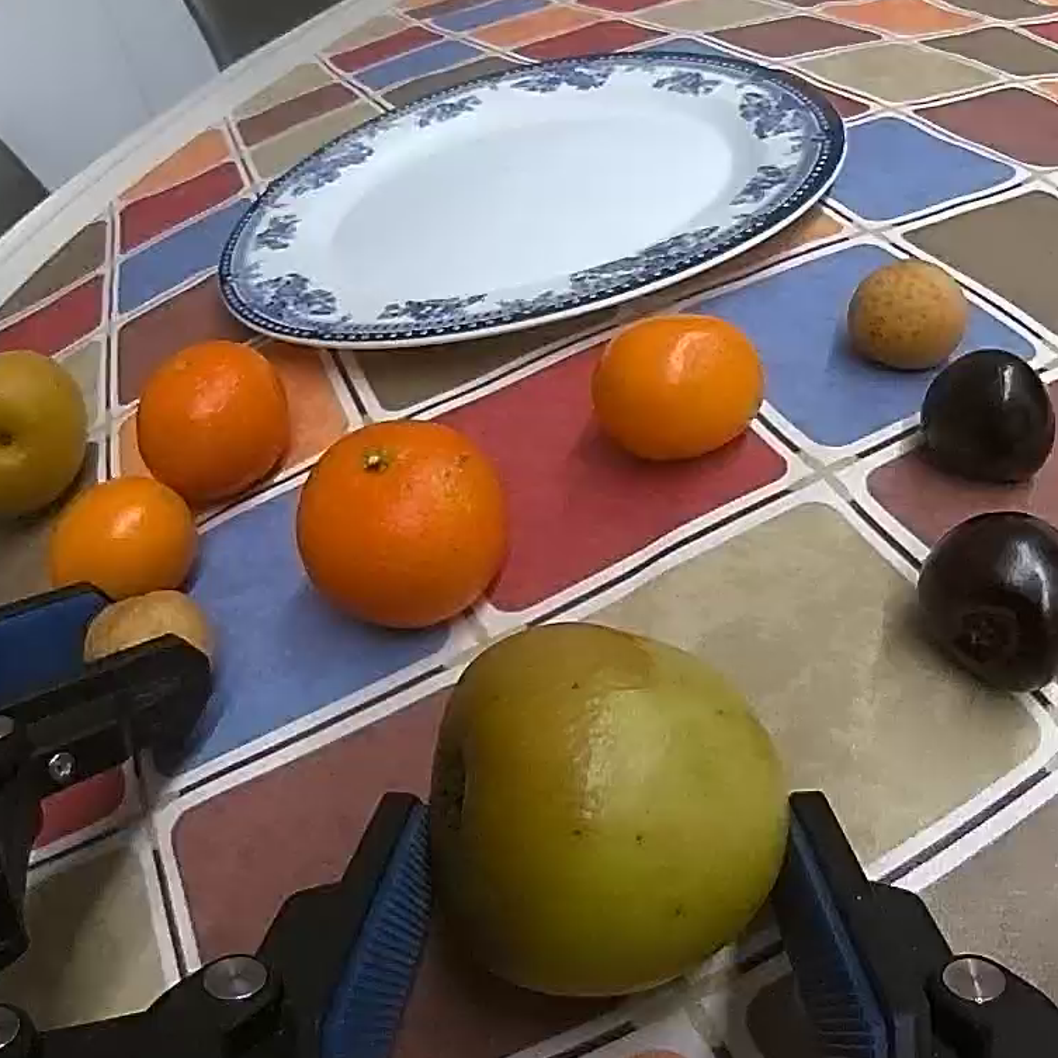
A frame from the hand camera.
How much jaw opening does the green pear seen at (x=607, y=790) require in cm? The span of the green pear seen at (x=607, y=790) from edge to edge is 4.2 centimeters.
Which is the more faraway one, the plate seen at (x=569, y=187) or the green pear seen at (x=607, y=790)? When the plate seen at (x=569, y=187) and the green pear seen at (x=607, y=790) are compared by camera distance, the farther is the plate.
